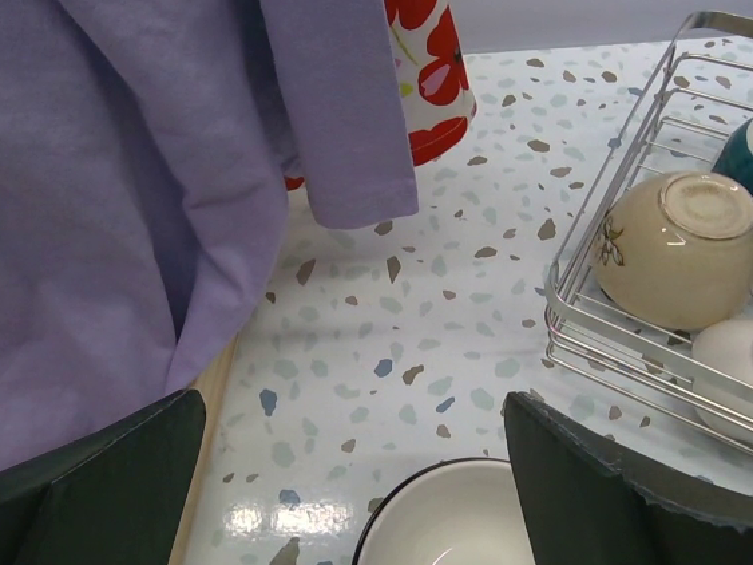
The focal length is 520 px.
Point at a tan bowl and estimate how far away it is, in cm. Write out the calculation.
Location: (681, 248)
Edge pixels: (651, 321), (710, 175)
Apparent span = √((710 - 651)² + (321 - 175)²) = 157 px
Real span ≈ 10.5 cm
Distance = focal length · real span / apparent span = 520 · 10.5 / 157 = 34.8 cm
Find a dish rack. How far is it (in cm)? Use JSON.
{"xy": [689, 109], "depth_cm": 50.7}
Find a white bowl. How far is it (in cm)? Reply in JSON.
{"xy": [443, 564], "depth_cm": 26.5}
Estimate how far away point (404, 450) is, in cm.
36.1
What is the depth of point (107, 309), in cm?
30.4
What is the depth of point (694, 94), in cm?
51.4
